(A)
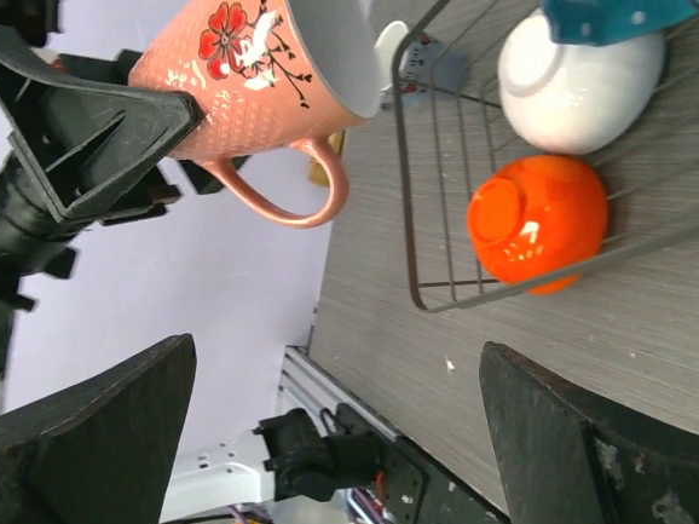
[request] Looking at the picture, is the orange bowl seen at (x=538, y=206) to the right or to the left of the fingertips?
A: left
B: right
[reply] B
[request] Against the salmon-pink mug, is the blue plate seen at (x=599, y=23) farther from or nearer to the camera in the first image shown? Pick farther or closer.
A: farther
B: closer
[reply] A
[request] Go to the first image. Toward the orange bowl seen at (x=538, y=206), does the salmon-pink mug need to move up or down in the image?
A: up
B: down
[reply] B
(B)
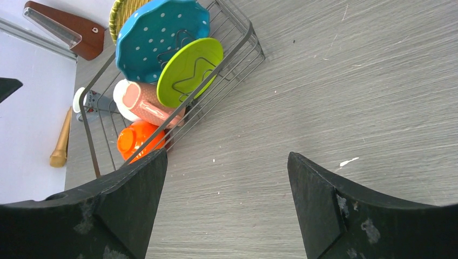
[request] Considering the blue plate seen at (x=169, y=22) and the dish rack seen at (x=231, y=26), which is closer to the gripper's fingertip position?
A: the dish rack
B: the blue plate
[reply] B
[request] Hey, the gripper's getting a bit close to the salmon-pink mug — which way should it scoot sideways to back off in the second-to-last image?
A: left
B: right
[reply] B
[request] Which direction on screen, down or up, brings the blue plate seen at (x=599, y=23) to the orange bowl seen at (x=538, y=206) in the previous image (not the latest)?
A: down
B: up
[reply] A
